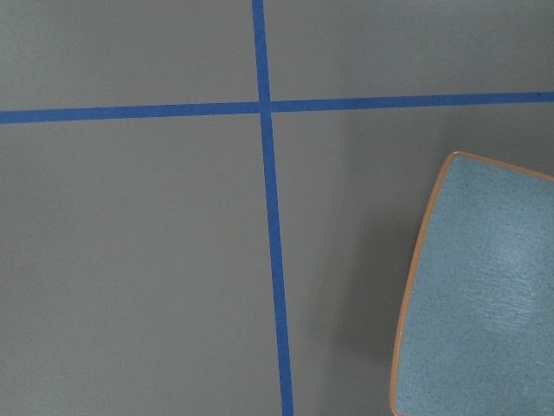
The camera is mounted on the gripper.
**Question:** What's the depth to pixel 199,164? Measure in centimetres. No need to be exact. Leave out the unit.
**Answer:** 35

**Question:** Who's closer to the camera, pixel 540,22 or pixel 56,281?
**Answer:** pixel 56,281

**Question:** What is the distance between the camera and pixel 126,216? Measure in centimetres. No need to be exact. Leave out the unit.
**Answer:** 34

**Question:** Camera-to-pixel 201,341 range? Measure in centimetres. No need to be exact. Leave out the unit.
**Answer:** 34

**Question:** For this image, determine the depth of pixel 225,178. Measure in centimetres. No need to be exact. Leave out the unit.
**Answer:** 35

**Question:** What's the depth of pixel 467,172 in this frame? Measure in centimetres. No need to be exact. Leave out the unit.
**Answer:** 31

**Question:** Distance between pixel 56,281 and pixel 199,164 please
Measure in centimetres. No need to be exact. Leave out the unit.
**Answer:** 15

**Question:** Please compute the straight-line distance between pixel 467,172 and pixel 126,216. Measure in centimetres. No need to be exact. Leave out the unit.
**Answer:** 28

